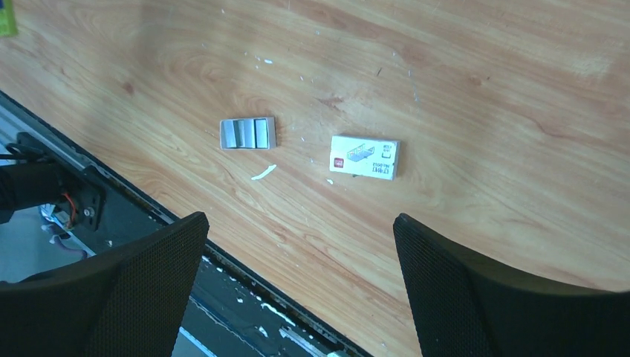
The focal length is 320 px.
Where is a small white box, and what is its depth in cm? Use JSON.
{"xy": [364, 156], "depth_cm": 26.0}
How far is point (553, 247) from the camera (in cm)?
23.1
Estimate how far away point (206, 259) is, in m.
0.38
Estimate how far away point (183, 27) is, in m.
0.33
